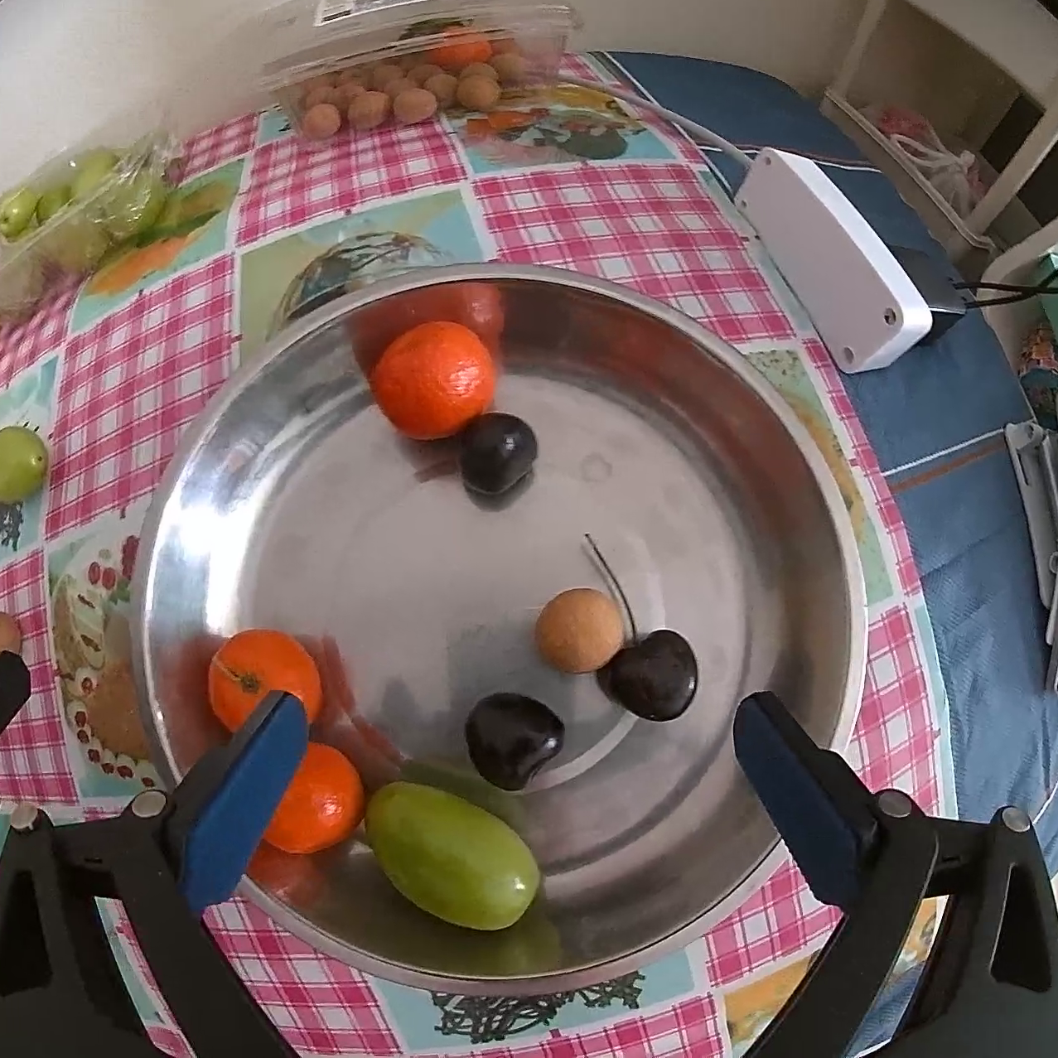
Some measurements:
measured depth of the tan round fruit at x=578, y=630 - 14.4 centimetres.
the tan round fruit at x=578, y=630 physical width - 2.7 centimetres.
nearest pick (the green oblong fruit at x=451, y=856, the steel bowl) - The green oblong fruit.
